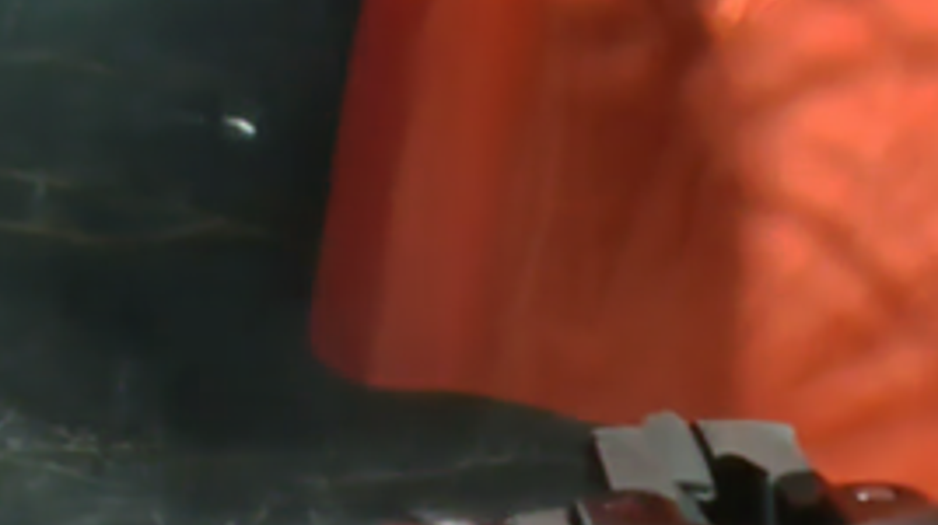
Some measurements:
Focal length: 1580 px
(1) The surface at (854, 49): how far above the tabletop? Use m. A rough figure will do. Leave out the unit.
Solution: 0.00
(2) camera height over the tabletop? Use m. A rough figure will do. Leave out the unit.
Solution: 0.40
